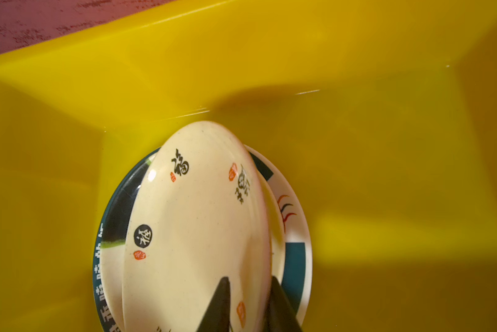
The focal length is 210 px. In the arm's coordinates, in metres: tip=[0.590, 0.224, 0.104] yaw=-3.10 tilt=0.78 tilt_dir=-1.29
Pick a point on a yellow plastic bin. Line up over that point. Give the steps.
Yellow plastic bin: pixel (384, 93)
Spot straight below the gripper: (245, 292)
Gap right in the picture ≈ 0.105 m
Gap up in the picture ≈ 0.134 m
Picture right, in the arm's axes = (cos(yaw), sin(yaw)) = (cos(-3.10), sin(-3.10)) = (-0.999, -0.042)
Picture up, in the arm's axes = (-sin(yaw), cos(yaw)) = (0.042, -0.999)
Move = gap right × picture right + gap up × picture up = 0.105 × (-0.999, -0.042) + 0.134 × (0.042, -0.999) = (-0.099, -0.138) m
New position = tip + move = (0.590, 0.224) + (-0.099, -0.138) = (0.491, 0.086) m
Length of the move = √((-0.099)² + (-0.138)²) = 0.170 m
Lined up before moving (within 0.02 m)? 0.170 ≥ 0.02, so no
